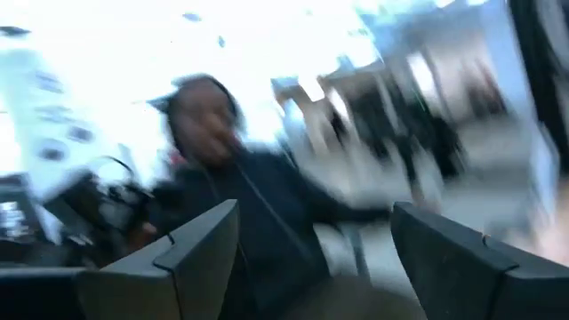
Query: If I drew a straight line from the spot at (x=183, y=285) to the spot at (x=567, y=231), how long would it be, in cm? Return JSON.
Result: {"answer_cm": 60.4}
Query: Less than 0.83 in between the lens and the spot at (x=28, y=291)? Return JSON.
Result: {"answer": false}
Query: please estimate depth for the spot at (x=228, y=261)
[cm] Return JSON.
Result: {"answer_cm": 9.2}
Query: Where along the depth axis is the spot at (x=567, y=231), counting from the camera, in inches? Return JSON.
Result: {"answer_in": 17.4}
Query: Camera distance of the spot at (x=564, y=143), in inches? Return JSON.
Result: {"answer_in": 21.9}
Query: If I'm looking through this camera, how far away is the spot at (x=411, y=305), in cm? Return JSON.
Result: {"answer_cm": 40.6}
